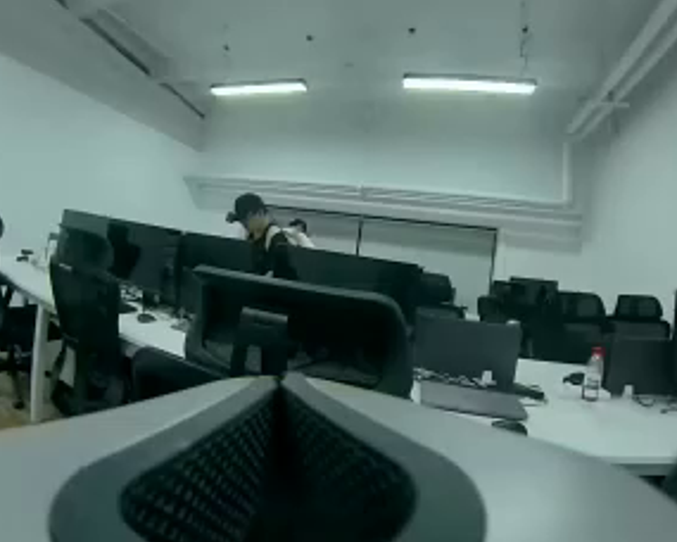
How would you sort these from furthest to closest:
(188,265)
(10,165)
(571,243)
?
1. (571,243)
2. (10,165)
3. (188,265)

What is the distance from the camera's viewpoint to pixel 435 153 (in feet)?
13.94

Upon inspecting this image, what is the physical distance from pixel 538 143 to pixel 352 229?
2606 millimetres

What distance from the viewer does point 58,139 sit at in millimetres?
3050

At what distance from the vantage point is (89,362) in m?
1.33

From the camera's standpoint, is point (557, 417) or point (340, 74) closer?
point (557, 417)

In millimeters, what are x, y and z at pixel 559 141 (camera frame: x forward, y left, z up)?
(3792, -2649, 1420)

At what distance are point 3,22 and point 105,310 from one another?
3.55 m

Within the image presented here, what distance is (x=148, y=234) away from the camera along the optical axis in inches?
73.88

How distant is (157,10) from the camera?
2930 mm

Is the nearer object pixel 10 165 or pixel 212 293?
pixel 212 293

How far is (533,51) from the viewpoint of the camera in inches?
119.44

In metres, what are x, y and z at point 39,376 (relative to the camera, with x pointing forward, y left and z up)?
(1.672, 1.686, -0.689)

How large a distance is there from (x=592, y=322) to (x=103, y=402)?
271.7cm

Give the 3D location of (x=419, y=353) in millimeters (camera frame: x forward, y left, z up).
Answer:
(1659, -368, -376)

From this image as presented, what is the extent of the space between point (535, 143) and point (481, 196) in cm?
91.9

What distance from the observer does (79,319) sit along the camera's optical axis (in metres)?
1.33

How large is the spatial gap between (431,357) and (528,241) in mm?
3371

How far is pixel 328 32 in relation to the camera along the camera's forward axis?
322.7 centimetres

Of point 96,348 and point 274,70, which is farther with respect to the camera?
point 274,70

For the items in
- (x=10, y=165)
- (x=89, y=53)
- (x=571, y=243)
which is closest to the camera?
(x=10, y=165)

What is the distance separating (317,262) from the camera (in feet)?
4.76

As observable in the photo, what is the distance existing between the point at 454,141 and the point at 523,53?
1.31 m
